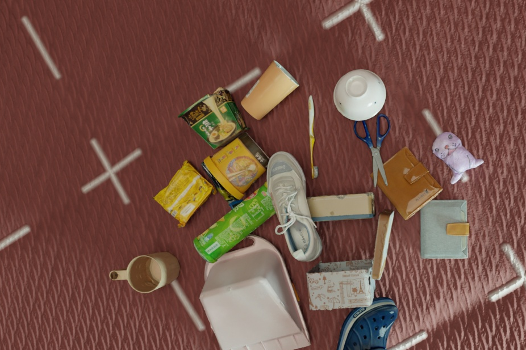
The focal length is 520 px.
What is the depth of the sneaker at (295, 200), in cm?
108.2
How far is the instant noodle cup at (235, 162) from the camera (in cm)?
116.9
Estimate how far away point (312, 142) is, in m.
1.183
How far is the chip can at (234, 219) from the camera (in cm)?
117.0
